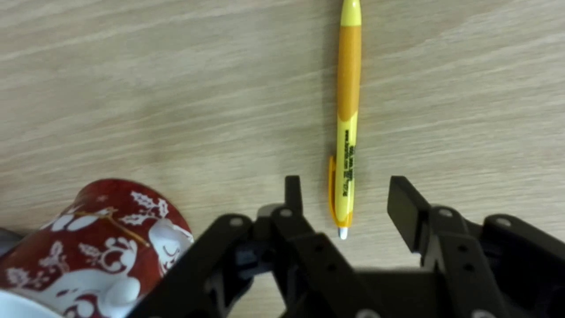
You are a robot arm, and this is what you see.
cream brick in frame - NO.
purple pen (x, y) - Purple pen not found.
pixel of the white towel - Not in view.
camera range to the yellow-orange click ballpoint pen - 162mm.
